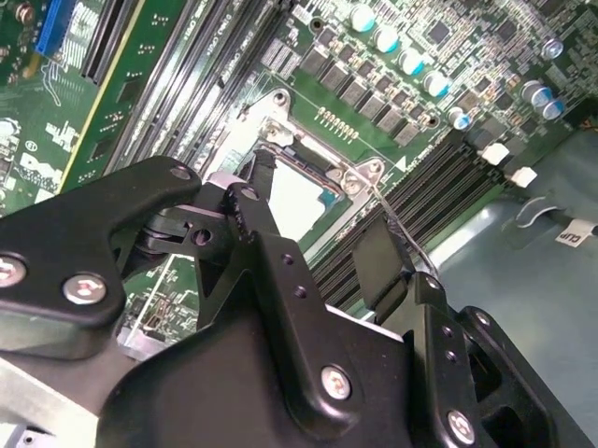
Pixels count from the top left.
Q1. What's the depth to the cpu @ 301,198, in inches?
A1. About 7.1in

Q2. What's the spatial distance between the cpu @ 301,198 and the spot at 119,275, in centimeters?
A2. About 12.3cm

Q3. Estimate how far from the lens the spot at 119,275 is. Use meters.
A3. About 0.064m

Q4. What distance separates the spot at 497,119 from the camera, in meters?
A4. About 0.165m

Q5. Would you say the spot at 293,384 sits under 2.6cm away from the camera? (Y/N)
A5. N

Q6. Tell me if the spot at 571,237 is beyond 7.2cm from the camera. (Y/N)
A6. Y

